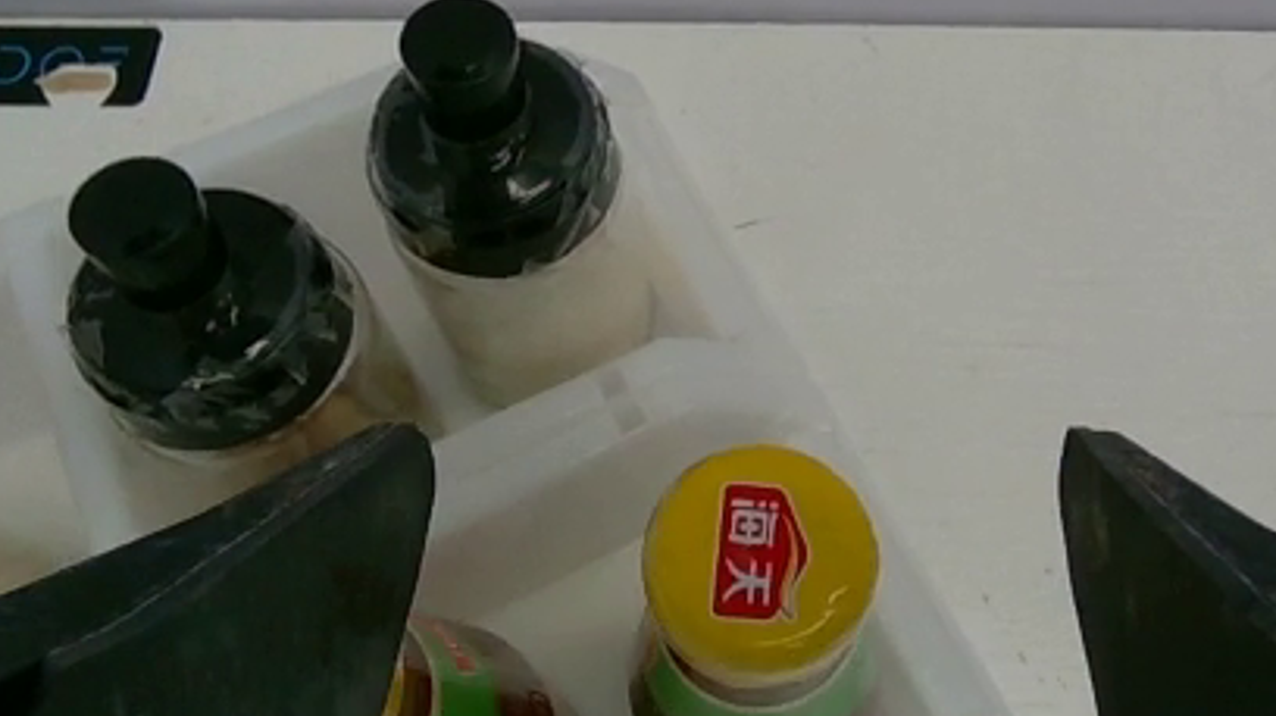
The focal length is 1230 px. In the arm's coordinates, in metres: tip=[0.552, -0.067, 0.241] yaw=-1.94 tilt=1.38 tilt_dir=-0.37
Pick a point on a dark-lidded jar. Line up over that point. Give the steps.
Dark-lidded jar: at (226, 336)
Spot straight below the gripper: (742, 528)
Gap right in the image ≈ -0.113 m
Gap up in the image ≈ 0.066 m
Image right, in the arm's axes = (cos(yaw), sin(yaw)) = (cos(-1.94), sin(-1.94)) = (-0.361, -0.933)
Image up, in the arm's axes = (-sin(yaw), cos(yaw)) = (0.933, -0.361)
Move = gap right × image right + gap up × image up = -0.113 × (-0.361, -0.933) + 0.066 × (0.933, -0.361) = (0.102, 0.082) m
Target = tip + move = (0.552, -0.067) + (0.102, 0.082) = (0.654, 0.015) m
Distance to move = √(0.102² + 0.082²) = 0.131 m
Lined up to begin with (within 0.02 m)? 0.131 ≥ 0.02, so no
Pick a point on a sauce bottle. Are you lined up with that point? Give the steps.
Sauce bottle: at (489, 136)
Spot straight below the gripper: (742, 528)
Gap right in the image ≈ -0.061 m
Gap up in the image ≈ 0.113 m
Image right, in the arm's axes = (cos(yaw), sin(yaw)) = (cos(-1.94), sin(-1.94)) = (-0.361, -0.933)
Image up, in the arm's axes = (-sin(yaw), cos(yaw)) = (0.933, -0.361)
Move = gap right × image right + gap up × image up = -0.061 × (-0.361, -0.933) + 0.113 × (0.933, -0.361) = (0.127, 0.016) m
Target = tip + move = (0.552, -0.067) + (0.127, 0.016) = (0.679, -0.051) m
Distance to move = √(0.127² + 0.016²) = 0.128 m
Lined up (within 0.02 m)? 0.128 ≥ 0.02, so no
